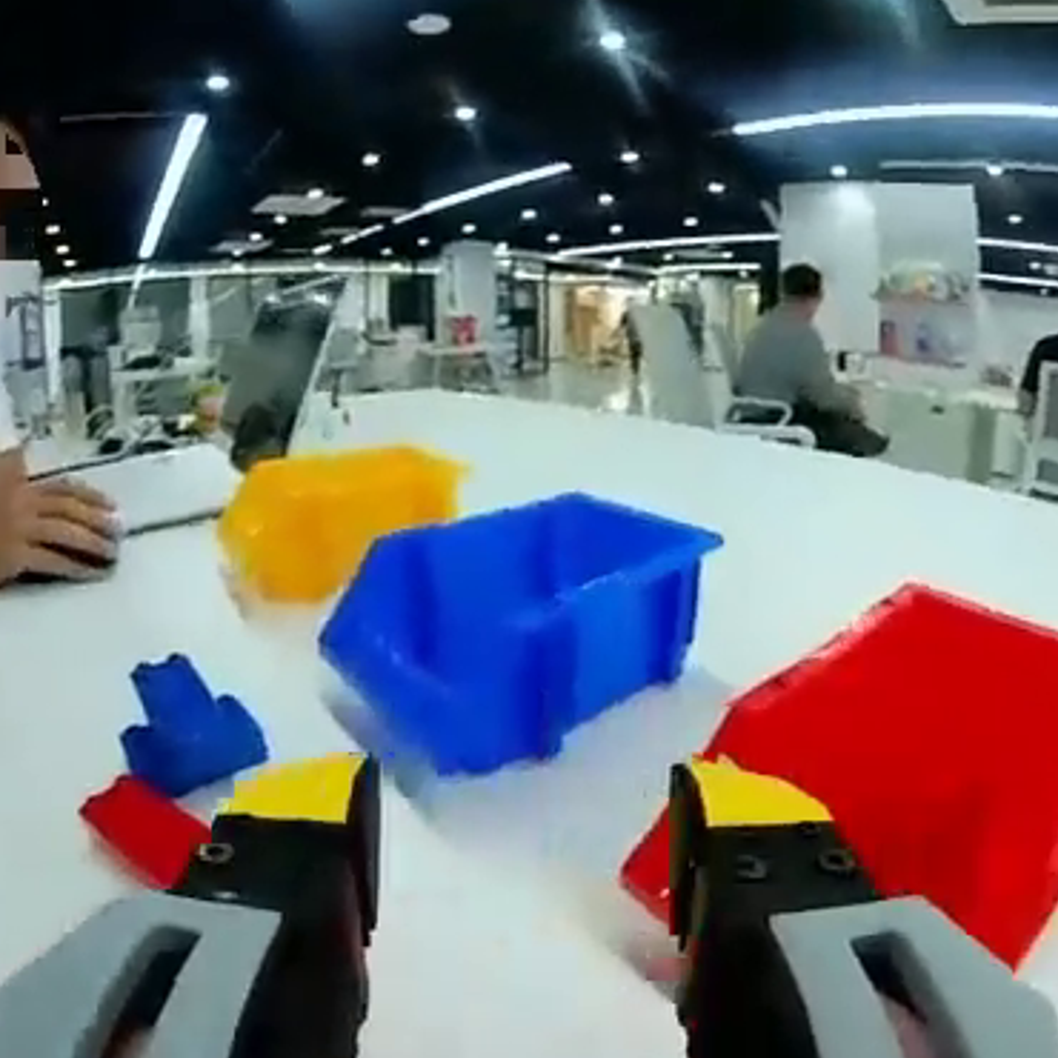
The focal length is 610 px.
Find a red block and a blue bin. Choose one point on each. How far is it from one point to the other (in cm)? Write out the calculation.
Red block: pixel (150, 833), depth ≈ 15.3 cm
Blue bin: pixel (504, 679), depth ≈ 21.3 cm
Offset in the image plane ≈ 13.2 cm
Depth offset = 21.3 − 15.3 = 6.0 cm
Total distance = √(offset in the image plane² + depth offset²) = √(13.2² + 6.0²) = 14.5 cm
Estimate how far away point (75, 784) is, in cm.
18.8
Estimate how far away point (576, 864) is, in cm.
18.4
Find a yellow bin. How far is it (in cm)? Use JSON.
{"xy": [301, 521], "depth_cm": 37.9}
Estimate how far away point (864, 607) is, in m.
0.370
